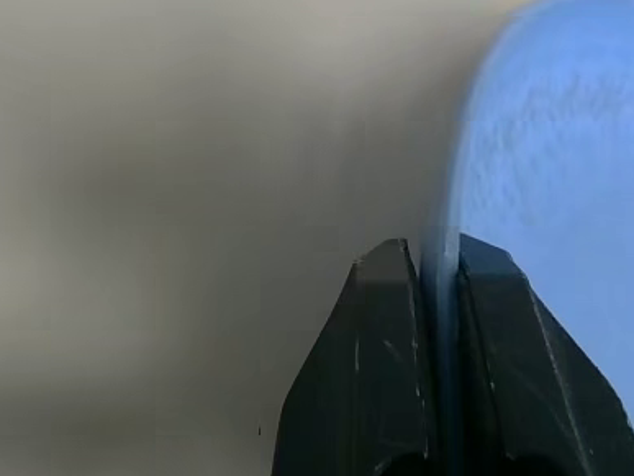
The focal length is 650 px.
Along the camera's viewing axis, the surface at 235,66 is 14.7 cm out.
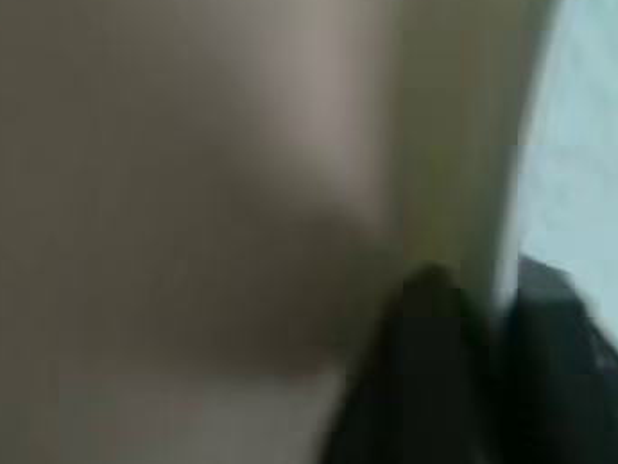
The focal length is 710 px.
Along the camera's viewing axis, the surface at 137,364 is 8.0 cm out.
